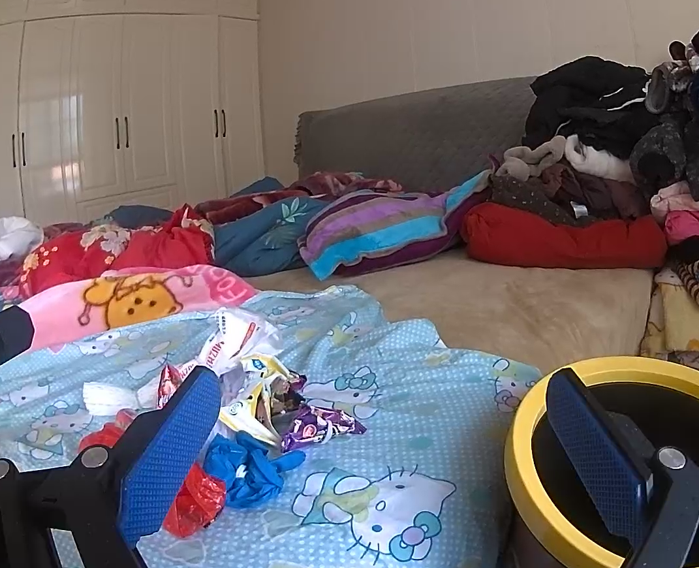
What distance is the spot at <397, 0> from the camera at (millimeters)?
~1895 millimeters
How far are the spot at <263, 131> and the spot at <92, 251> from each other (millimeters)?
~2608 millimeters
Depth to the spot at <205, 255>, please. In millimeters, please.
~912 millimeters
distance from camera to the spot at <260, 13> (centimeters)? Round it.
~281 centimeters
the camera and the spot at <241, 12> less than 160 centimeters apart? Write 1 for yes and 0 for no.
0
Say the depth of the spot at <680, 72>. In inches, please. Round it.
~25 inches
